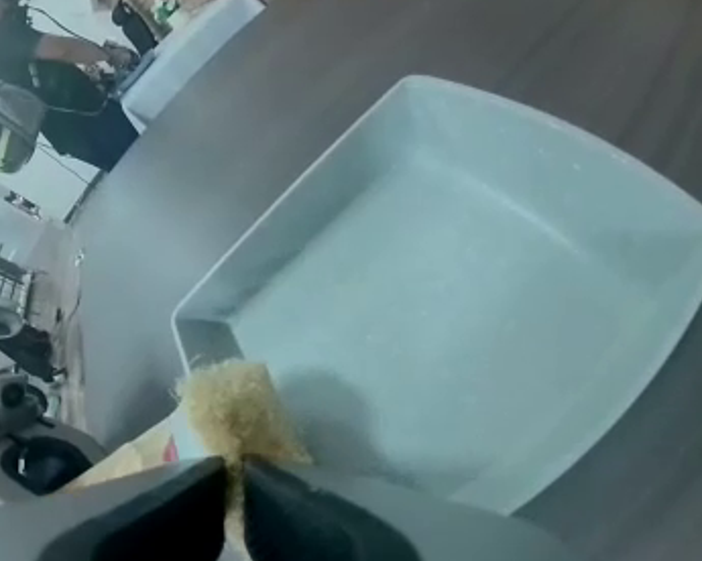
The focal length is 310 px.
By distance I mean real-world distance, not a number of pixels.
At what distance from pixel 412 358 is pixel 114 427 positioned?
9.39 inches

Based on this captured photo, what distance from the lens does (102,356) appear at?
0.764ft

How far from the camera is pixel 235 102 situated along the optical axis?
0.345 meters

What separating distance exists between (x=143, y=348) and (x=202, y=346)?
10.8 centimetres

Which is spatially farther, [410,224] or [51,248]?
[51,248]

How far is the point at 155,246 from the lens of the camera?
0.903 feet

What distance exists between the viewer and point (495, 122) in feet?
0.473

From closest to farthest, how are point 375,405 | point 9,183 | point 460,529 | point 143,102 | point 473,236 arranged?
1. point 460,529
2. point 375,405
3. point 473,236
4. point 143,102
5. point 9,183

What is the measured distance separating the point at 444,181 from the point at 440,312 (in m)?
0.077

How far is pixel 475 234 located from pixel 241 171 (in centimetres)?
20.7

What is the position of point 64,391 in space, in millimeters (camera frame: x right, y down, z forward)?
(-2115, 854, 1547)

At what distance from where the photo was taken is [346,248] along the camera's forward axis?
18.5 centimetres

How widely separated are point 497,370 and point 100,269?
0.433m

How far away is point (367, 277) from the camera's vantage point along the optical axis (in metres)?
0.172

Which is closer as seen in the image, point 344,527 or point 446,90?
point 344,527

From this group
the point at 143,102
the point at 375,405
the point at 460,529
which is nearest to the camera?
the point at 460,529

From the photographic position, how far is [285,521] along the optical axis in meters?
0.073

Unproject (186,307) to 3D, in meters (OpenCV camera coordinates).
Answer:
(-0.093, 0.015, 0.157)

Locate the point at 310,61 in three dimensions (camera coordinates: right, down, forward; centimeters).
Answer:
(-2.8, -24.2, 31.1)

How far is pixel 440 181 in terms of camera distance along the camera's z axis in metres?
0.183

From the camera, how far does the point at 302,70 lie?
31.0cm

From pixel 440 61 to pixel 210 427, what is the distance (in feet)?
0.951
